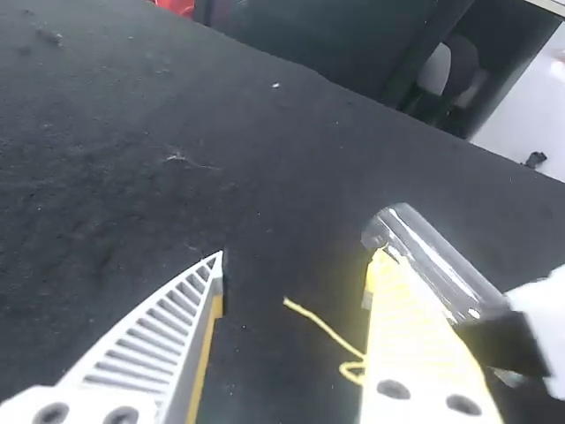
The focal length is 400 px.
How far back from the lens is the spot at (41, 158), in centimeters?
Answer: Along the camera's viewing axis, the spot at (41, 158) is 25.6 centimeters out.
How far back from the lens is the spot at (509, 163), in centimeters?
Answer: Along the camera's viewing axis, the spot at (509, 163) is 40.5 centimeters out.
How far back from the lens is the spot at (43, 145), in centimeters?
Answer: Along the camera's viewing axis, the spot at (43, 145) is 26.4 centimeters out.
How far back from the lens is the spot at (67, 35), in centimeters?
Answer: Along the camera's viewing axis, the spot at (67, 35) is 35.5 centimeters out.
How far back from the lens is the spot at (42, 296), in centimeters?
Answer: Along the camera's viewing axis, the spot at (42, 296) is 19.8 centimeters out.
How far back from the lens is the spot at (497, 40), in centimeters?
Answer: Along the camera's viewing axis, the spot at (497, 40) is 155.9 centimeters out.
